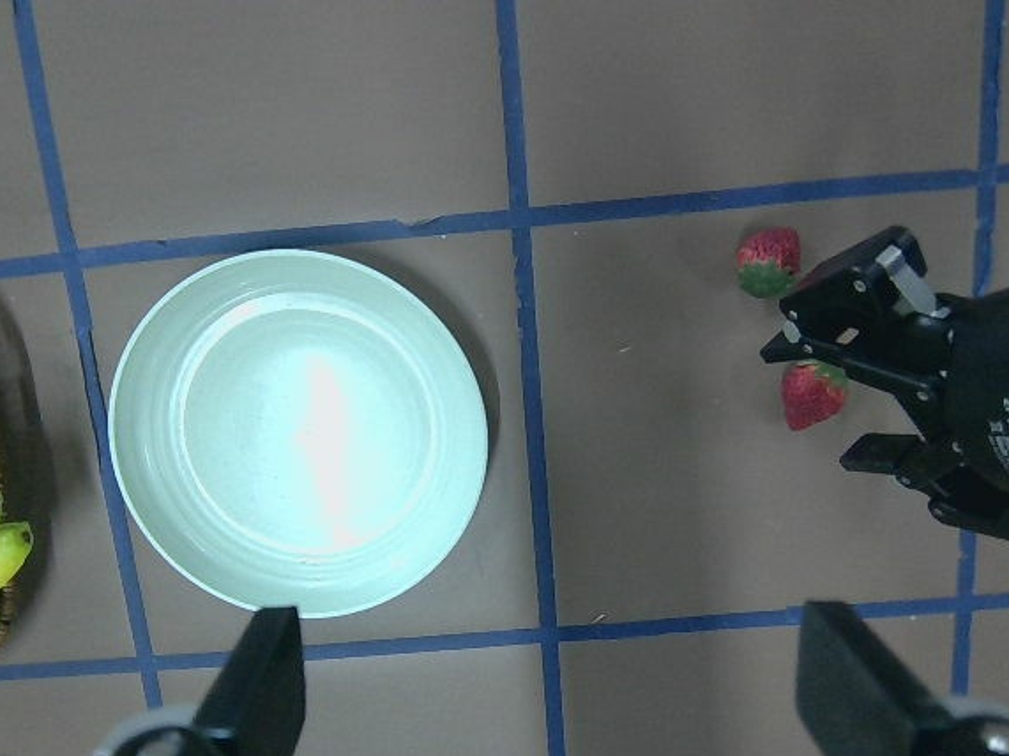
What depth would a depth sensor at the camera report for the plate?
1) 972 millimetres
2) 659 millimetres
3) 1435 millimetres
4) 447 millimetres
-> 4)
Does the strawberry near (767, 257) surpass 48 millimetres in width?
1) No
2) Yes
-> 1)
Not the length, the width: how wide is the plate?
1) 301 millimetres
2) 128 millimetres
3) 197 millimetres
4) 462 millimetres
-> 3)
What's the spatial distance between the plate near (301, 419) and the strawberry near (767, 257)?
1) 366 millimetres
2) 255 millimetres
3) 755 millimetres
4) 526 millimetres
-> 2)
